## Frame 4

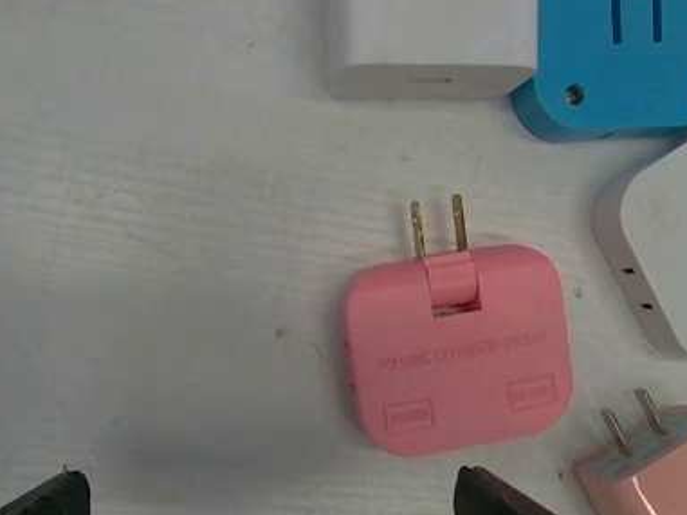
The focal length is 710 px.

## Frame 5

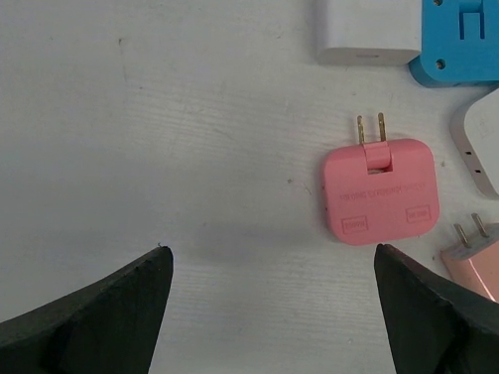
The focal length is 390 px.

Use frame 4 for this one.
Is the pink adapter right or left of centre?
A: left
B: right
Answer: B
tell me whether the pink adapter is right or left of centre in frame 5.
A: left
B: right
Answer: B
